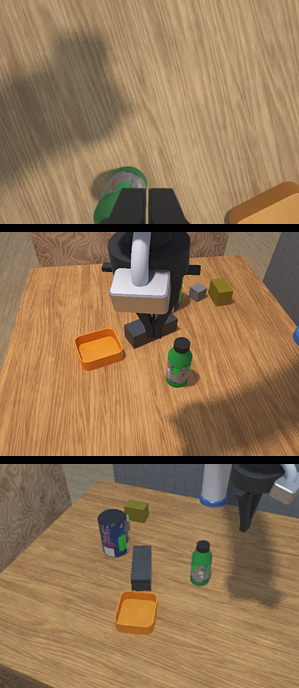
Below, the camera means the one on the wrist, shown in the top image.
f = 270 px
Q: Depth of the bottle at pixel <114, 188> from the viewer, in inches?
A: Approximately 11.1 inches.
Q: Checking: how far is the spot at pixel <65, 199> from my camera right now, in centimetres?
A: Approximately 35.6 centimetres.
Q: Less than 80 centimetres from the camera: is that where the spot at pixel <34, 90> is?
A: Yes.
